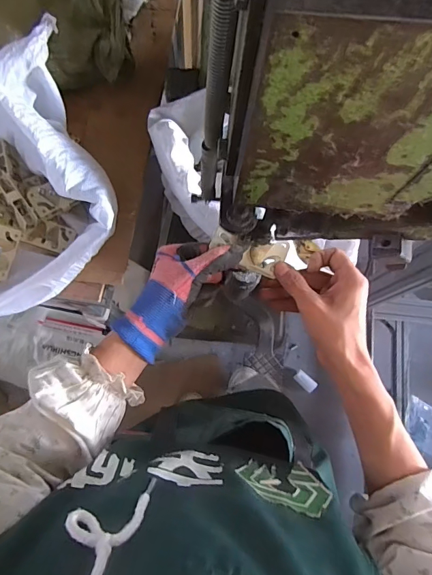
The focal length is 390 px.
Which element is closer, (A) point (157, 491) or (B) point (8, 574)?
(B) point (8, 574)

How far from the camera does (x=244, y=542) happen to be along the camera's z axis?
22.8 cm

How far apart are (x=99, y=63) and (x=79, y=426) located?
1.788 ft

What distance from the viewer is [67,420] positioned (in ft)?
1.105

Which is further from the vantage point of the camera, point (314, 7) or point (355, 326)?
point (355, 326)

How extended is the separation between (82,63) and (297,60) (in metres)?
0.597

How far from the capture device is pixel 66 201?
0.569 meters

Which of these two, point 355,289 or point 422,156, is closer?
point 422,156

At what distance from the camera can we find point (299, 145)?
0.163 m

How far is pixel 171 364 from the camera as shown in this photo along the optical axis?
4.618 ft

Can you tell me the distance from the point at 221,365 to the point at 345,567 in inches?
47.08

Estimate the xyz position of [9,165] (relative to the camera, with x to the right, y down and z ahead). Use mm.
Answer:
(-294, -172, 547)

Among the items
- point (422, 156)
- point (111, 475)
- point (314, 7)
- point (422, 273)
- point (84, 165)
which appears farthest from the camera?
point (422, 273)

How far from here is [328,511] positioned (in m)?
0.299

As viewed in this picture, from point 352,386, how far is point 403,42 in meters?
0.294

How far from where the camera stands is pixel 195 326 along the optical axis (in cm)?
133.4

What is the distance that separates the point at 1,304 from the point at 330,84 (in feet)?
1.632

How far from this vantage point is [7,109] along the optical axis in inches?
18.50

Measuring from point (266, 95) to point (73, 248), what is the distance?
394 millimetres

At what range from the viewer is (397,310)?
1.323 meters

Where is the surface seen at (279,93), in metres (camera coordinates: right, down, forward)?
(0.021, -0.066, 0.134)

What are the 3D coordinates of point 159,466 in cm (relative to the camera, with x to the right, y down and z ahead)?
(-4.6, 14.6, 30.8)

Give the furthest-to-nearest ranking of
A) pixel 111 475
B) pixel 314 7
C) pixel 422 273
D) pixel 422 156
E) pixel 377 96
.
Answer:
pixel 422 273
pixel 111 475
pixel 422 156
pixel 377 96
pixel 314 7
